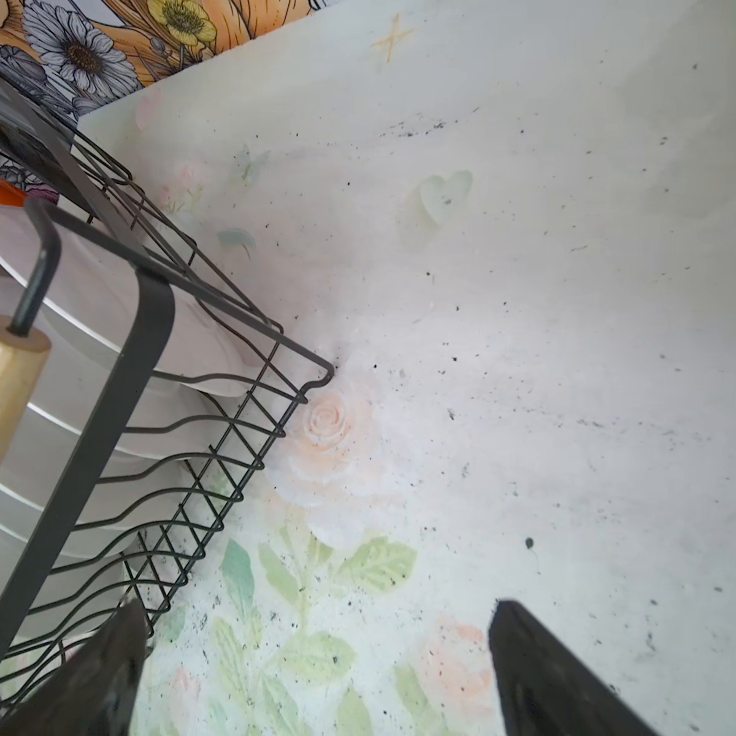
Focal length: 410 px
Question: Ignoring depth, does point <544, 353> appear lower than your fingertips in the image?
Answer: no

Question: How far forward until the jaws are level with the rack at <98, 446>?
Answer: ~0.076 m

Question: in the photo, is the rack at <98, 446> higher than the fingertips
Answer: yes

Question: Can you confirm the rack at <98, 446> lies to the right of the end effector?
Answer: no

